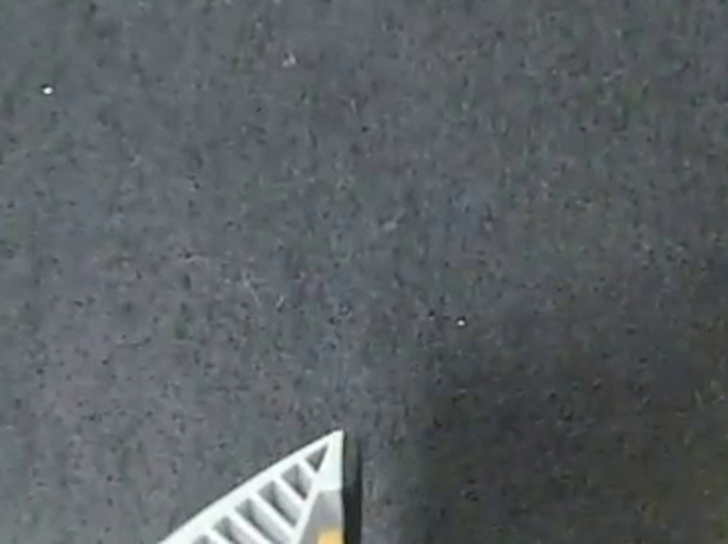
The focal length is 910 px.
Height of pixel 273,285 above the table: 0 inches
